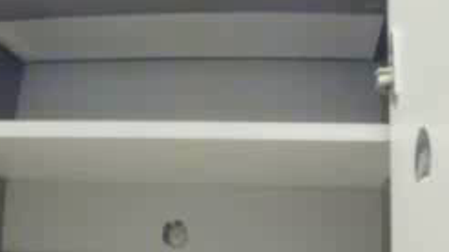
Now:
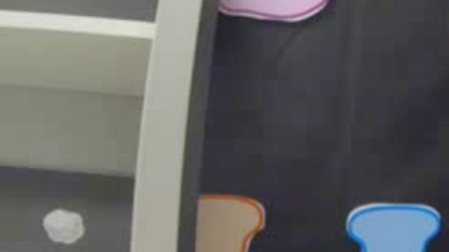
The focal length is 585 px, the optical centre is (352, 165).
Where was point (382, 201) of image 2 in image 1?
out of view
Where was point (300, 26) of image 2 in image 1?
out of view
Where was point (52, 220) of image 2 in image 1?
out of view
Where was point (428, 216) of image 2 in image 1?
out of view
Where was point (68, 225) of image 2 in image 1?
out of view
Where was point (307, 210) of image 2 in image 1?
out of view
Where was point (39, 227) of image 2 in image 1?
out of view
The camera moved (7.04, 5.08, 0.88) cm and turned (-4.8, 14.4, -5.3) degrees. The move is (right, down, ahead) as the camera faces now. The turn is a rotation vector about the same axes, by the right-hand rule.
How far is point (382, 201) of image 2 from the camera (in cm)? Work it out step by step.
Same point in image 1: out of view, so can't triangulate
Depth by eye ≈ 84.3 cm
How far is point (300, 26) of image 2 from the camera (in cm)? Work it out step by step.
Same point in image 1: out of view, so can't triangulate
Depth by eye ≈ 82.6 cm
